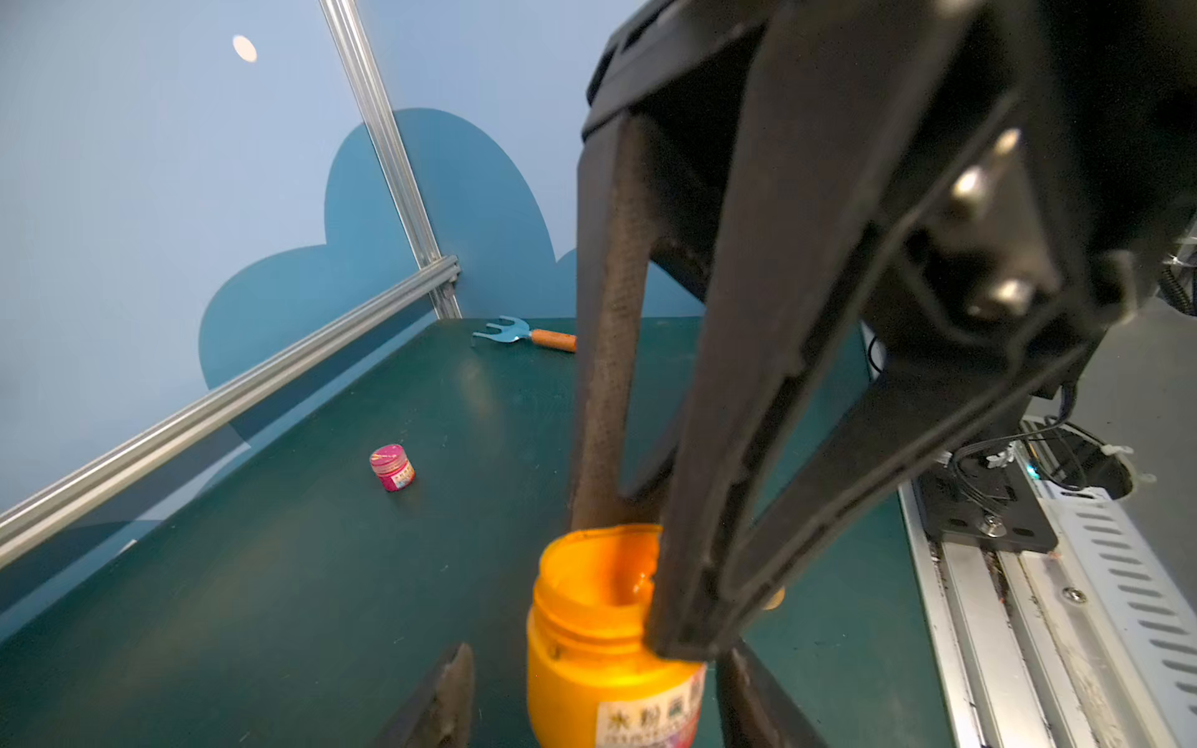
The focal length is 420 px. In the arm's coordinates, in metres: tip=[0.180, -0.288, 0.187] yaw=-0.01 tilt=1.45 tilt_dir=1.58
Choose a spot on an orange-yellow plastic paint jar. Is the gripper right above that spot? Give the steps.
Orange-yellow plastic paint jar: pixel (608, 697)
Where the gripper would land: (590, 645)
Offset right in the image ≈ 0.005 m
Offset up in the image ≈ -0.017 m
Image right, in the arm's axes = (cos(yaw), sin(yaw)) = (cos(-0.01), sin(-0.01)) = (1.000, -0.010)
Image up, in the arm's axes = (-sin(yaw), cos(yaw)) = (0.010, 1.000)
Move = offset right * image right + offset up * image up = 0.005 * (1.000, -0.010) + (-0.017) * (0.010, 1.000) = (0.005, -0.017) m
Target = tip + move = (0.180, -0.288) + (0.005, -0.017) = (0.185, -0.305) m
Distance to move = sqrt(0.005^2 + (-0.017)^2) = 0.018 m
Lined up (within 0.02 m)? 0.018 < 0.02, so yes
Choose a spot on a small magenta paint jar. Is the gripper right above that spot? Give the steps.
Small magenta paint jar: pixel (393, 469)
Where the gripper would land: (590, 645)
Offset right in the image ≈ -0.223 m
Offset up in the image ≈ 0.261 m
Image right, in the arm's axes = (cos(yaw), sin(yaw)) = (cos(-0.01), sin(-0.01)) = (1.000, -0.010)
Image up, in the arm's axes = (-sin(yaw), cos(yaw)) = (0.010, 1.000)
Move = offset right * image right + offset up * image up = -0.223 * (1.000, -0.010) + 0.261 * (0.010, 1.000) = (-0.220, 0.263) m
Target = tip + move = (0.180, -0.288) + (-0.220, 0.263) = (-0.040, -0.025) m
Distance to move = sqrt((-0.220)^2 + 0.263^2) = 0.343 m
Lined up (within 0.02 m)? 0.343 >= 0.02, so no
